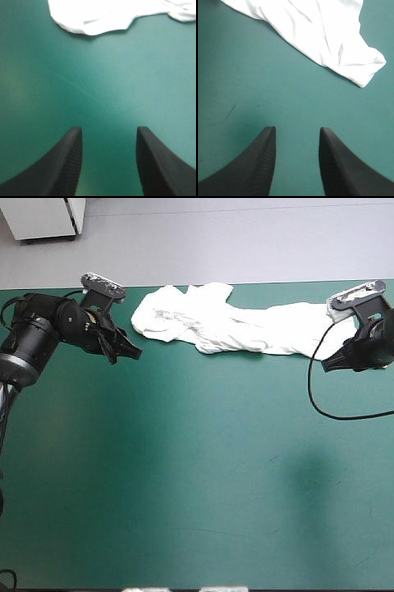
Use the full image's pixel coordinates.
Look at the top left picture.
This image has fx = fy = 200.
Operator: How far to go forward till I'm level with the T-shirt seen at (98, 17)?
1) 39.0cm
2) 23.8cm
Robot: 2) 23.8cm
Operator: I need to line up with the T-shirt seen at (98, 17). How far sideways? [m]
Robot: left by 0.015m
